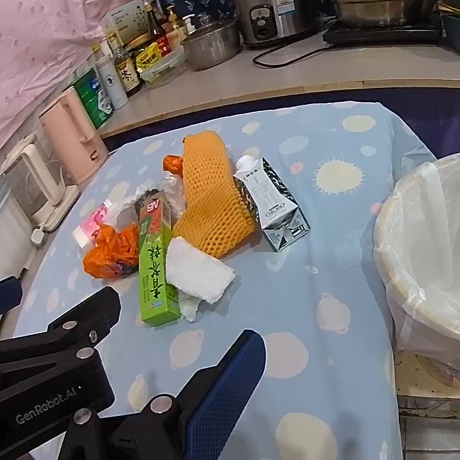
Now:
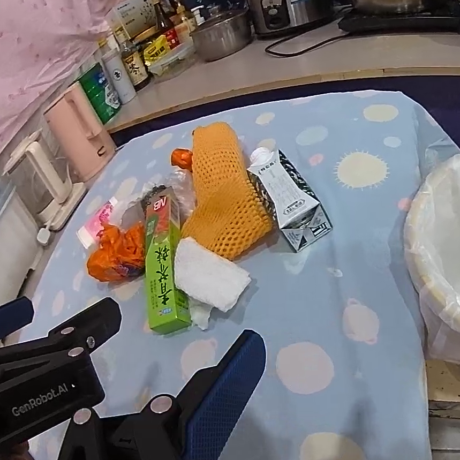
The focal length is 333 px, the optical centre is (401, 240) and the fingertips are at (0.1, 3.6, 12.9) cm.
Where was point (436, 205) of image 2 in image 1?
[405, 209]
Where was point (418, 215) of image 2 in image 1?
[387, 218]
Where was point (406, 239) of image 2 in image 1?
[375, 239]
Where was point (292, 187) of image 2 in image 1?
[273, 192]
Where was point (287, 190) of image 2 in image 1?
[269, 195]
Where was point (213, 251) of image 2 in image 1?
[201, 250]
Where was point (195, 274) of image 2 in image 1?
[184, 271]
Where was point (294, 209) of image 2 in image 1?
[275, 212]
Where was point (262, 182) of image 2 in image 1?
[247, 188]
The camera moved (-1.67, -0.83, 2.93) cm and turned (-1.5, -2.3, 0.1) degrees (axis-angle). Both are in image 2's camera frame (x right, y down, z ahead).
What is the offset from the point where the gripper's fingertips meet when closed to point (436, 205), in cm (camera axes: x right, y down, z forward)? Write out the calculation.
Match in image 1: (405, 209)
Lens distortion: small
With the camera's turn undone = (405, 209) rotated by (1.5, 2.3, -0.1) degrees = (418, 200)
Disparity in x = 418 - 436 = -18 px
Pixels from centre = 418 - 401 = 17 px
Depth = (focal length * move right - pixels from centre * move ahead) / disparity = (333 * (-1.67) - 17 * 2.93) / (-18) = (-556.11 - 49.81) / (-18) = -605.92 / (-18) = 33.7 cm
Right of the camera = (x - centre x) * depth / focal length = (436 - 401) * 33.7 / 333 = 3.5 cm
Down from the camera = (y - centre y) * depth / focal length = (205 - 240) * 33.7 / 333 = -3.5 cm
Offset = (right, down, depth) - fingertips = (3.5, -3.5, 33.7) - (0.1, 3.6, 12.9) = (3.4, -7.1, 20.8) cm
Between the fingers? no
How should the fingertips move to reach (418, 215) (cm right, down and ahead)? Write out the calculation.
Match in image 1: (387, 218)
Lens distortion: small
With the camera's turn undone = (387, 218) rotated by (1.5, 2.3, -0.1) degrees = (400, 209)
Disparity in x = 400 - 418 = -18 px
Pixels from centre = 400 - 401 = -1 px
Depth = (focal length * move right - pixels from centre * move ahead) / disparity = (333 * (-1.67) - (-1) * 2.93) / (-18) = (-556.11 - (-2.93)) / (-18) = -553.18 / (-18) = 30.7 cm
Right of the camera = (x - centre x) * depth / focal length = (418 - 401) * 30.7 / 333 = 1.6 cm
Down from the camera = (y - centre y) * depth / focal length = (215 - 240) * 30.7 / 333 = -2.3 cm
Offset = (right, down, depth) - fingertips = (1.6, -2.3, 30.7) - (0.1, 3.6, 12.9) = (1.5, -5.9, 17.8) cm
Between the fingers? no
